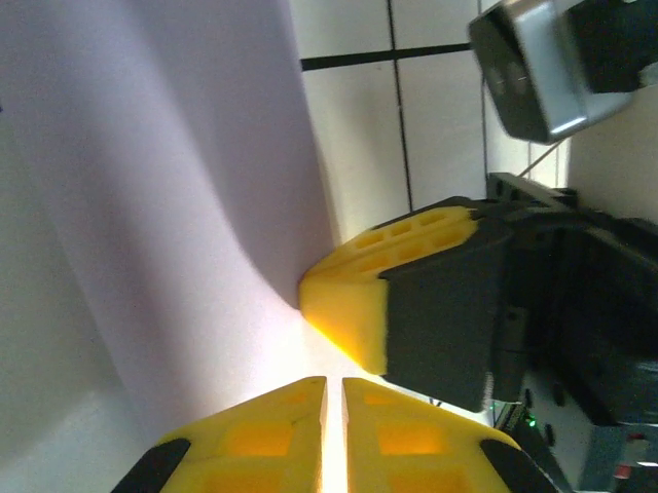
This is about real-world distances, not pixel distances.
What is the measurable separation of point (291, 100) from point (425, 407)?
0.334 ft

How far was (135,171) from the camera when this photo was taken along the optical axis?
9.7 centimetres

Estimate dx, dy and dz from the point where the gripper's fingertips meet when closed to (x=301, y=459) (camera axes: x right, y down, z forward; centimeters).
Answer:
(-0.5, -0.3, -3.4)

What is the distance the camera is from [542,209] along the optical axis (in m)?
0.119

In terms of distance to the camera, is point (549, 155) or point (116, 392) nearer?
point (116, 392)

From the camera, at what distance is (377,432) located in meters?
0.067

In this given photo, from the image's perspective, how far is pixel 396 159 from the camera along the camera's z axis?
18.5 centimetres

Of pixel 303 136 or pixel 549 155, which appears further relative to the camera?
pixel 549 155

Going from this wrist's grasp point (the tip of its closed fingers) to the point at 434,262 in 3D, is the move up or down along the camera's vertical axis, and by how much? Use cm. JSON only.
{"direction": "up", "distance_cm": 3.0}

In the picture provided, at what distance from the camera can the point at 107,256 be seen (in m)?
0.095

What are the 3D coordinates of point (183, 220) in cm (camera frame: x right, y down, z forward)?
(-3.8, -0.8, 10.9)

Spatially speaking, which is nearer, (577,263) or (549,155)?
(577,263)

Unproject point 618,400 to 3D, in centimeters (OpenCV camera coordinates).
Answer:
(7.0, 3.6, 9.7)

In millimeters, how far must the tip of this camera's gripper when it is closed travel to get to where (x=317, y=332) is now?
62

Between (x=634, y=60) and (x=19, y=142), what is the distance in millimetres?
137

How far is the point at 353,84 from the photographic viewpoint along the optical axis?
0.156 meters

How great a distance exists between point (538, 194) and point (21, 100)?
0.143m

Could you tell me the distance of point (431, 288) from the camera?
0.116 metres

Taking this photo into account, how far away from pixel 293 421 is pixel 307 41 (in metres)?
0.119

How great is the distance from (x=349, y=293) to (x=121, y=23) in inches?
3.57

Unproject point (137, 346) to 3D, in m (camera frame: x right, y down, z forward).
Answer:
(-0.048, 0.025, 0.103)

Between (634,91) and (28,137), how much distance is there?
14.2 centimetres

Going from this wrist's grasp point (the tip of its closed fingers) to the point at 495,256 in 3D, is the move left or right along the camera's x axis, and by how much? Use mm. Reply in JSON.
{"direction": "right", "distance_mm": 44}

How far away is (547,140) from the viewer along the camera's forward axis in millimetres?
117

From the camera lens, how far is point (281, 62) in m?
0.128

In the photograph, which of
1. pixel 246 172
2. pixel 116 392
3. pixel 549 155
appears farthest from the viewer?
pixel 549 155

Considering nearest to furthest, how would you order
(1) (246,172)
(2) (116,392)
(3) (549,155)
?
(2) (116,392) < (1) (246,172) < (3) (549,155)
